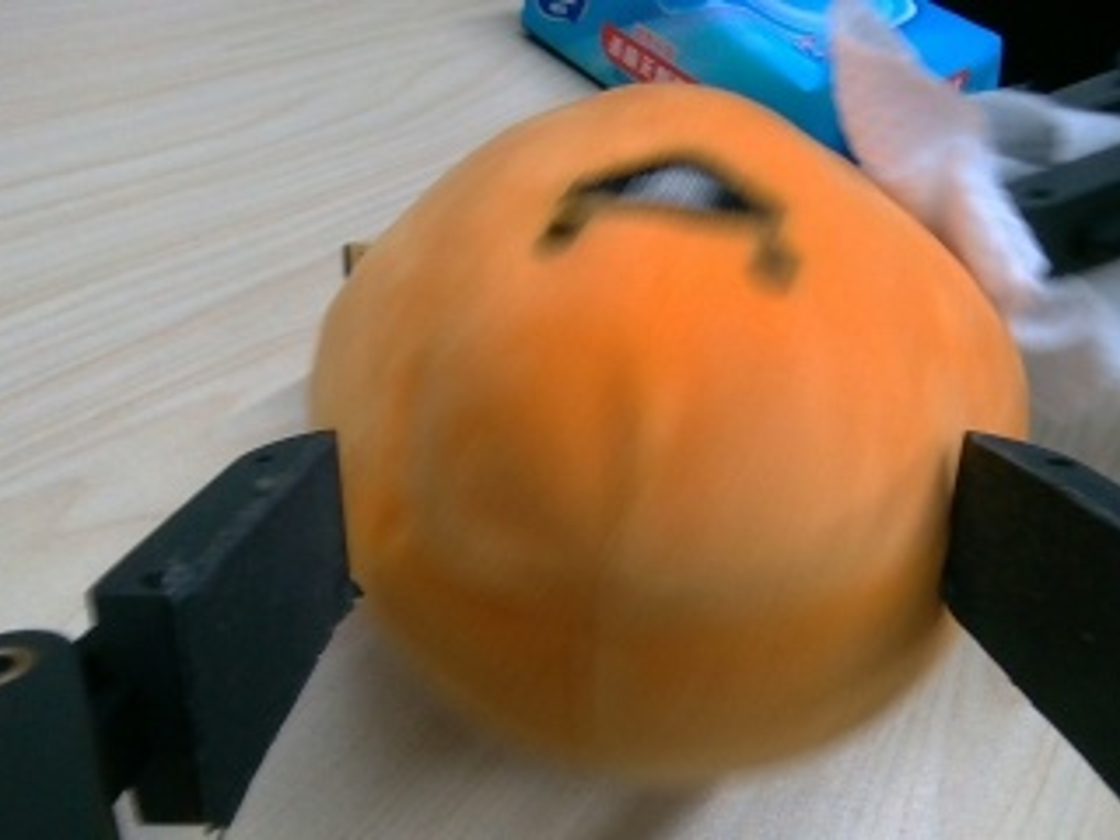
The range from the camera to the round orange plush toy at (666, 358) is 0.093 meters.
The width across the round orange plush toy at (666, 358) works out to 0.090 meters.
